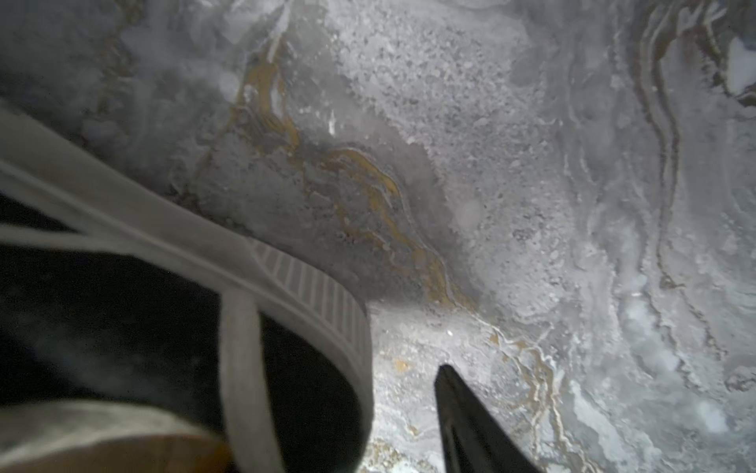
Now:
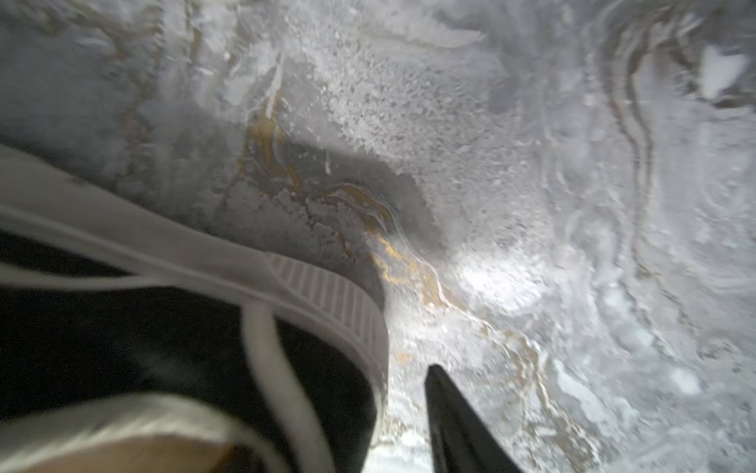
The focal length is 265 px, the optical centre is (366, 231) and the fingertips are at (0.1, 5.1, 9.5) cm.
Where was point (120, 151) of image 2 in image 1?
[93, 84]
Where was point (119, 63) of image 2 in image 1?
out of view
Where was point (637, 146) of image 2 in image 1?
[663, 137]
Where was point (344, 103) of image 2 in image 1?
[355, 55]
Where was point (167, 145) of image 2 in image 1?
[149, 82]
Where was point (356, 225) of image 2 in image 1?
[358, 198]
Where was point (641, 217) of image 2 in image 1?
[666, 218]
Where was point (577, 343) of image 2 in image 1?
[596, 361]
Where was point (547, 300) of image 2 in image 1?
[565, 307]
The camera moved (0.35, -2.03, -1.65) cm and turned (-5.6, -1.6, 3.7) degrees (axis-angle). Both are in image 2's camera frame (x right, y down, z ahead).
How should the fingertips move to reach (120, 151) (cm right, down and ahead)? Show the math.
Match in image 1: (93, 84)
Lens distortion: small
Corrected for the turn = (93, 84) rotated by (5.6, 1.6, -3.7) degrees = (83, 72)
Shift in y = 72 - 151 = -79 px
Pixels from centre = 72 - 231 = -159 px
Depth = (focal length · move down - pixels from centre · move ahead) / shift = (265 · (-2.03) - (-159) · (-1.65)) / (-79) = (-537.95 - 262.35) / (-79) = -800.3 / (-79) = 10.1 cm
Right of the camera ≈ -9.4 cm
Down from the camera ≈ -2.8 cm
Offset = (right, down, depth) - fingertips = (-9.4, -2.8, 10.1) - (0.1, 5.1, 9.5) = (-9.5, -7.9, 0.6) cm
If I closed now, would that point be between the fingertips? no
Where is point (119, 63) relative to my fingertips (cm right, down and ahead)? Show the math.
Match in image 1: out of view, so can't triangulate
Depth by eye ≈ 9.6 cm
Right of the camera ≈ -9.0 cm
Down from the camera ≈ -5.7 cm
Offset = (right, down, depth) - fingertips = (-9.0, -5.7, 9.6) - (0.1, 5.1, 9.5) = (-9.1, -10.8, 0.1) cm
If I closed now, would that point be between the fingertips? no
